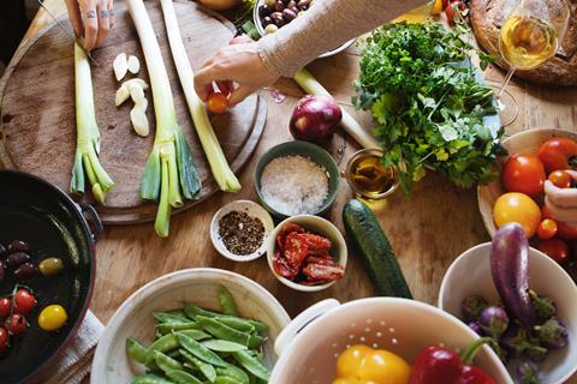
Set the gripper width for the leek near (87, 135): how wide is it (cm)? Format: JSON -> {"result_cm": 3.2}
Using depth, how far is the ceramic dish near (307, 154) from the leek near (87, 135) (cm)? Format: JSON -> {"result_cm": 32.9}
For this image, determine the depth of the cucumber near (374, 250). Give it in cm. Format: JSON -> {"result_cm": 111.3}
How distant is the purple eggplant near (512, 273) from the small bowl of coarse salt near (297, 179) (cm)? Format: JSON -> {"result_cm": 34.3}
